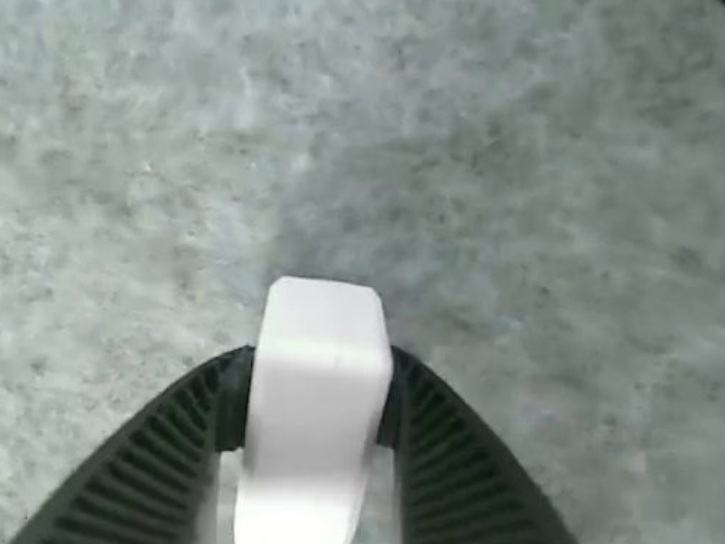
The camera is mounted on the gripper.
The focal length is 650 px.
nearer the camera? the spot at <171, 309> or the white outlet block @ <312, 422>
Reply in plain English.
Comparing how far the spot at <171, 309> and the white outlet block @ <312, 422> are from the camera, the nearer is the white outlet block @ <312, 422>.
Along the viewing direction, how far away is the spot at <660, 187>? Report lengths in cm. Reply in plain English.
The spot at <660, 187> is at a depth of 12.8 cm.
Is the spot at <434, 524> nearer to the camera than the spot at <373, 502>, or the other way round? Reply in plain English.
Between the spot at <373, 502> and the spot at <434, 524>, the lens is nearest to the spot at <434, 524>.
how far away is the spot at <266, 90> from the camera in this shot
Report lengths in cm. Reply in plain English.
In camera coordinates, the spot at <266, 90> has a depth of 13.3 cm.
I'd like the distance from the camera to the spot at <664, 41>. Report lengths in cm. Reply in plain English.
Looking through the camera, the spot at <664, 41> is about 12.4 cm away.
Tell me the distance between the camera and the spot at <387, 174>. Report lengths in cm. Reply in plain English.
In this image, the depth of the spot at <387, 174> is roughly 13.3 cm.
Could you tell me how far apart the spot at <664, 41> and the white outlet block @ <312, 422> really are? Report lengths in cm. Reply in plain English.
Measured in 3D, the distance from the spot at <664, 41> to the white outlet block @ <312, 422> is 9.6 cm.
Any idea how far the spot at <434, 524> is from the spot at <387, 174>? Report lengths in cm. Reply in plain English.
As the crow flies, the spot at <434, 524> to the spot at <387, 174> is 7.1 cm.
